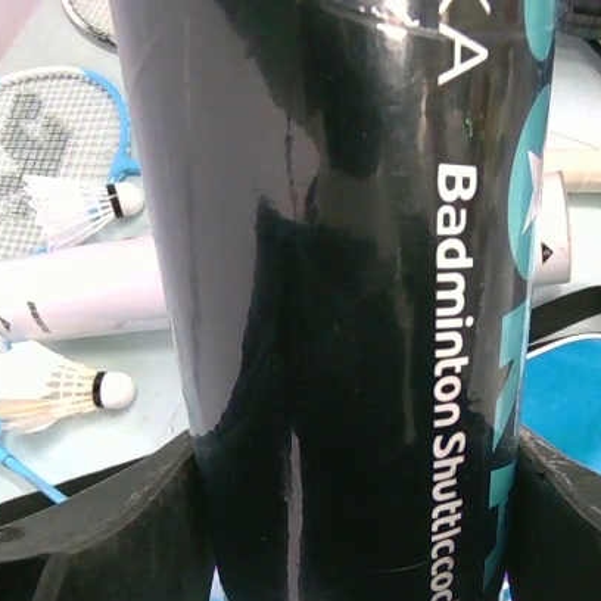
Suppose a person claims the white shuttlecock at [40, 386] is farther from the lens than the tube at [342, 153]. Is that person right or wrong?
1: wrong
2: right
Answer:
2
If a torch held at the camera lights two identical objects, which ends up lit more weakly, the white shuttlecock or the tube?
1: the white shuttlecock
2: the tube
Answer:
1
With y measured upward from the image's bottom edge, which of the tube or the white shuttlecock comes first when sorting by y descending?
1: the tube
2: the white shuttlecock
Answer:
1
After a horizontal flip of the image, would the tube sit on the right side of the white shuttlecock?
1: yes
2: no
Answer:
2
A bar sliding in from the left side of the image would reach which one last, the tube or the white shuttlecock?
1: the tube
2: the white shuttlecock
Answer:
1
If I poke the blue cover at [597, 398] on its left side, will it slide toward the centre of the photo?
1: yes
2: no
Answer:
2
